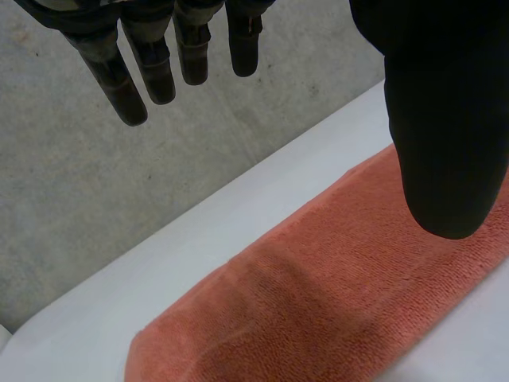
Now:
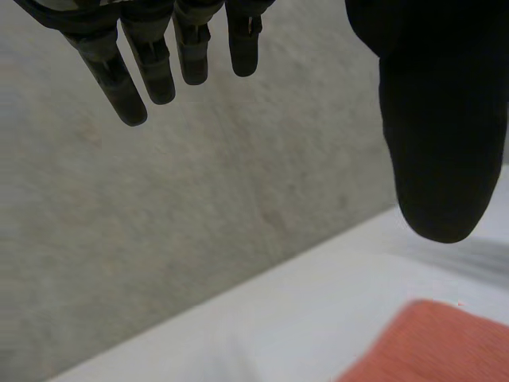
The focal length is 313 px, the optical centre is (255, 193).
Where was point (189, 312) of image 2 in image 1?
[177, 219]
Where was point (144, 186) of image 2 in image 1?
[103, 95]
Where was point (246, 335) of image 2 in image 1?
[234, 216]
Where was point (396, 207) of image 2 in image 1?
[366, 92]
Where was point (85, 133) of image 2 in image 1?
[22, 41]
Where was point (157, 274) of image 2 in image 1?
[137, 186]
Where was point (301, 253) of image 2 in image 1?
[280, 148]
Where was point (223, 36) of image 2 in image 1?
out of view
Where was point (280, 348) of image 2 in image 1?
[267, 214]
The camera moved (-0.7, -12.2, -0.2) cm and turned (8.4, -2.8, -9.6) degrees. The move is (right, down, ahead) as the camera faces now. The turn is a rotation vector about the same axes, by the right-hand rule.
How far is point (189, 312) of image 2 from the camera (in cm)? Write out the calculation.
In image 1: (177, 219)
Lens distortion: small
Corrected for the turn = (177, 219) rotated by (-8.4, 2.8, 9.6) degrees = (185, 253)
Shift in y = 253 - 312 = -59 px
Pixels from centre = 253 - 193 = 60 px
Depth = (focal length × move down - pixels from centre × move ahead) / shift = (313 × (-12.2) - 60 × (-0.2)) / (-59) = (-3818.6 - (-12)) / (-59) = -3806.6 / (-59) = 64.5 cm
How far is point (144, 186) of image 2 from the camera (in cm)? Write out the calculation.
In image 1: (103, 95)
Lens distortion: small
Corrected for the turn = (103, 95) rotated by (-8.4, 2.8, 9.6) degrees = (140, 124)
Shift in y = 124 - 186 = -62 px
Pixels from centre = 124 - 193 = -69 px
Depth = (focal length × move down - pixels from centre × move ahead) / shift = (313 × (-12.2) - (-69) × (-0.2)) / (-62) = (-3818.6 - 13.8) / (-62) = -3832.4 / (-62) = 61.8 cm
